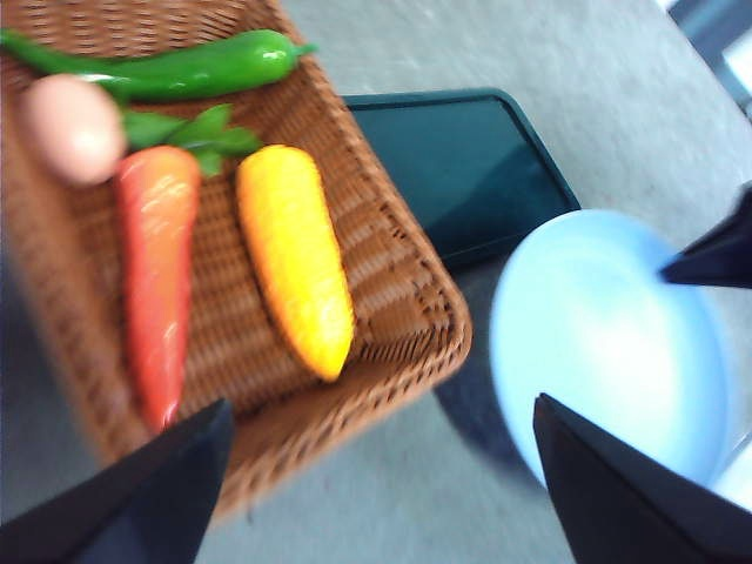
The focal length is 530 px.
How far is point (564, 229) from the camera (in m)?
0.368
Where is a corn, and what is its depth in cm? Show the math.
Location: (294, 272)
Edges: (266, 146), (328, 380)
Span in pixels = sqrt((328 - 266)^2 + (380 - 146)^2) = 242 px
Actual span: about 13.8 cm
Depth = focal length * actual span / span in pixels = 530 * 13.8 / 242 = 30.2 cm
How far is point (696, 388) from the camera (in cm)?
36.9
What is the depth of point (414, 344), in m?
0.309
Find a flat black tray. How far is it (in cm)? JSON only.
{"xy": [464, 172], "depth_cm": 46.8}
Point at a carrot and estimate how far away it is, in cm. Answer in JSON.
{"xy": [156, 282], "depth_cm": 26.0}
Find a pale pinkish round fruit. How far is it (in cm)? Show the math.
Location: (71, 126)
Edges: (38, 152), (113, 102)
Span in pixels = sqrt((113 - 38)^2 + (152 - 102)^2) = 90 px
Actual span: about 4.5 cm
Depth = focal length * actual span / span in pixels = 530 * 4.5 / 90 = 26.5 cm
